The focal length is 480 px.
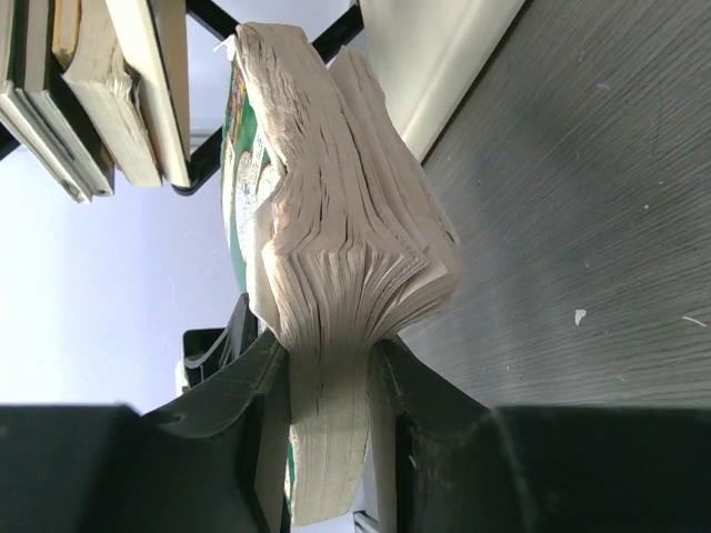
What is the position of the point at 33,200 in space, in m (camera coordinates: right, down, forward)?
(-0.582, -0.120, 0.846)

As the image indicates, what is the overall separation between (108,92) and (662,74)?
0.287m

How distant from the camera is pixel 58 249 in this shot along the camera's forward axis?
83.0cm

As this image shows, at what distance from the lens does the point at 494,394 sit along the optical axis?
0.339 meters

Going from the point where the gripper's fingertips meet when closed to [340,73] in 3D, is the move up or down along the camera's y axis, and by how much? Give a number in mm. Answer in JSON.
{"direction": "up", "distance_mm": 89}

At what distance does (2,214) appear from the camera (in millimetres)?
828

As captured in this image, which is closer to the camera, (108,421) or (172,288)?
(108,421)

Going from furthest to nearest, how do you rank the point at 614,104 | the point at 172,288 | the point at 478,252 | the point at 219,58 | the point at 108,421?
the point at 172,288 > the point at 219,58 > the point at 478,252 > the point at 614,104 > the point at 108,421

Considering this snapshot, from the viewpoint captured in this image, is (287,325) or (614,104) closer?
(287,325)

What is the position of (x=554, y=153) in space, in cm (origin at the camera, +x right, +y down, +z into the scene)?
(10.7, -6.1, 26.1)

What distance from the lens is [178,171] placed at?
390 mm

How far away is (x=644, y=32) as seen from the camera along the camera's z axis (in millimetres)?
202

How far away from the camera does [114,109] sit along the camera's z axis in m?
0.300

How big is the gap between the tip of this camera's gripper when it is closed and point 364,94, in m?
0.080

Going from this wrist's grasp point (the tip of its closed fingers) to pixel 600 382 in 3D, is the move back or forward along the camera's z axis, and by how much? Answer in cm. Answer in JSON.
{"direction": "forward", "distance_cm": 8.8}

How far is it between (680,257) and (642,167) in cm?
4.2

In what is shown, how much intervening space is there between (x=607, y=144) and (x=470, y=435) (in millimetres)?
223

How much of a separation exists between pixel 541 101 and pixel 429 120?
119 mm

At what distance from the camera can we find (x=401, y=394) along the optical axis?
87 mm

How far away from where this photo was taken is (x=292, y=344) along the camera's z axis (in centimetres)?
12.1

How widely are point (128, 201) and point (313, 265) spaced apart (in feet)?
2.879

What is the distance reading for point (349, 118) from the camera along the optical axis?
151mm

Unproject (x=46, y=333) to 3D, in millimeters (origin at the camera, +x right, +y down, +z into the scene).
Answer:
(-520, 113, 785)

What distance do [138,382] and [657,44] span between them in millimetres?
818

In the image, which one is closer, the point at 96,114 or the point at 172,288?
the point at 96,114

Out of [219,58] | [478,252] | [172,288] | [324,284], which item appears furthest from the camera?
[172,288]

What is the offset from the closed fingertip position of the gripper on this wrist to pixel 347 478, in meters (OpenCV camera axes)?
(0.005, 0.051, 0.009)
